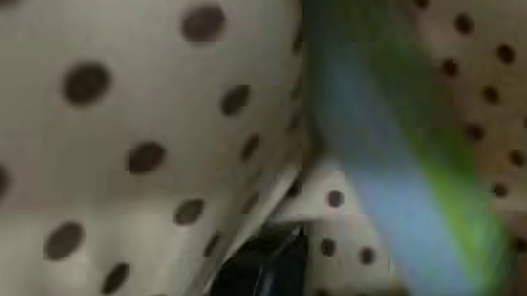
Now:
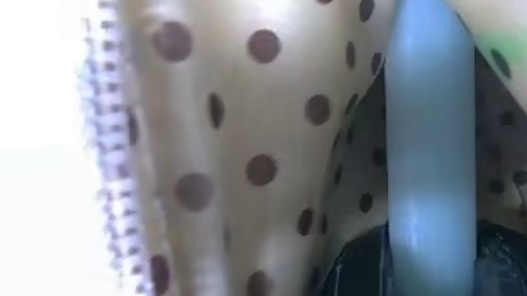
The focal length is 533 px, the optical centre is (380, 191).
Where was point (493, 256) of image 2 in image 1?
on the gripper
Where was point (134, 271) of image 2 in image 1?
out of view
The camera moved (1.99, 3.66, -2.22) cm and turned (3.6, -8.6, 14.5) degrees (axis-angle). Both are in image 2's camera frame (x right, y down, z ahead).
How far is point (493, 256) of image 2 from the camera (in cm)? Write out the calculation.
In image 1: it moves with the camera, so can't triangulate
Depth ≈ 8.3 cm
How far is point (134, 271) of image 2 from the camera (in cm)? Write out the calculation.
In image 1: out of view, so can't triangulate
Depth ≈ 5.8 cm
